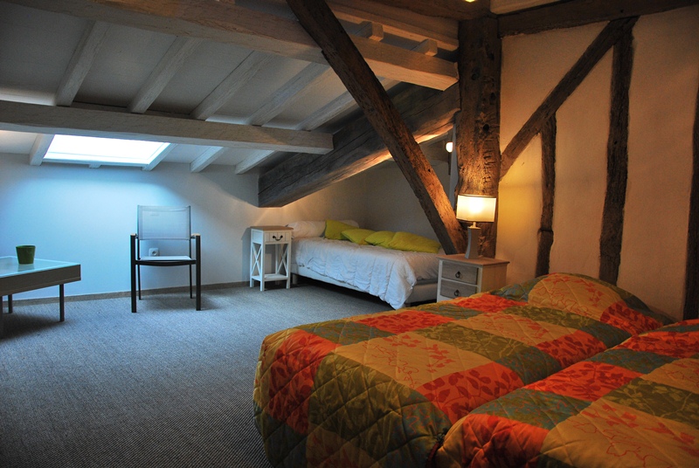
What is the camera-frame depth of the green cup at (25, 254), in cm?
394.3
